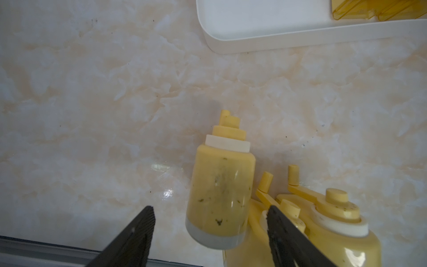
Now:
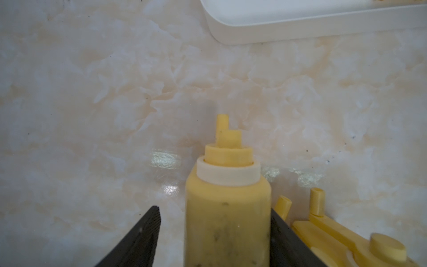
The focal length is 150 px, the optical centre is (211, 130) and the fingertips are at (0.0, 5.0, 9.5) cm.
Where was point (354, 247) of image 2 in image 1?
[316, 200]
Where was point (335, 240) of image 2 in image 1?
[305, 200]
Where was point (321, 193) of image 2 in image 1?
[296, 167]
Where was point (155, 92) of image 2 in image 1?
[163, 91]
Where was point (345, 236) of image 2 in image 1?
[311, 194]
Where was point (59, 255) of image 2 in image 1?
[82, 228]
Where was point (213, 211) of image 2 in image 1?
[216, 163]
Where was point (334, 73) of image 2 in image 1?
[305, 75]
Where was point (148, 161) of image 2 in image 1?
[158, 147]
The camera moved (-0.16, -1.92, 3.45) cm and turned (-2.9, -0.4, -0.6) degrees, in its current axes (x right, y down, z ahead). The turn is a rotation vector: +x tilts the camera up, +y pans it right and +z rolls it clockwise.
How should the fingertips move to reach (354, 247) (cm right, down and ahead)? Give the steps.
Same point in image 1: (316, 200)
Lens distortion: small
Without the rotation = (316, 200) rotated by (2.9, 0.4, 0.6) degrees = (315, 192)
Parallax in y = 192 - 247 = -55 px
Pixels from centre = 192 - 130 = 62 px
Depth = (focal length * move down - pixels from centre * move ahead) / parallax = (150 * (-1.92) - 62 * 3.45) / (-55) = (-288 - 213.9) / (-55) = -501.9 / (-55) = 9.1 cm
Right of the camera ~ 8.7 cm
Down from the camera ~ 6.7 cm
From the fingertips = (right, down, depth) - fingertips = (8.7, 6.7, 9.1) - (0.0, 5.0, 9.5) = (8.7, 1.7, -0.4) cm
Would the fingertips close on that exact spot? no
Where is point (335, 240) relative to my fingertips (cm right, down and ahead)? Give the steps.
Same point in image 1: (305, 200)
Lens distortion: small
Without the rotation = (305, 200) rotated by (2.9, 0.4, 0.6) degrees = (304, 192)
Parallax in y = 192 - 240 = -48 px
Pixels from centre = 192 - 130 = 62 px
Depth = (focal length * move down - pixels from centre * move ahead) / parallax = (150 * (-1.92) - 62 * 3.45) / (-48) = (-288 - 213.9) / (-48) = -501.9 / (-48) = 10.5 cm
Right of the camera ~ 8.7 cm
Down from the camera ~ 7.3 cm
From the fingertips = (right, down, depth) - fingertips = (8.7, 7.3, 10.5) - (0.0, 5.0, 9.5) = (8.7, 2.3, 1.0) cm
Would the fingertips close on that exact spot? no
